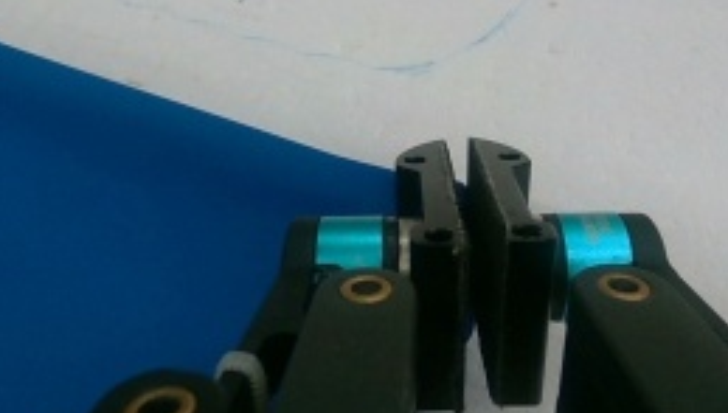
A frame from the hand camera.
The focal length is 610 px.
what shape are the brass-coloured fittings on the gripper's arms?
they're round rings with a hole in the middle.
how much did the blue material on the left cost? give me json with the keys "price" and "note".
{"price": null, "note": "can't tell the price from the photo"}
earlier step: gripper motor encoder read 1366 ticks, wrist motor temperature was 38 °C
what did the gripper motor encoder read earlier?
it read 1366 ticks.
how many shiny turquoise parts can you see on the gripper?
two of them
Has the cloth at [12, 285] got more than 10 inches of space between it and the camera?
No
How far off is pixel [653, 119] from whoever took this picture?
About 5.3 inches
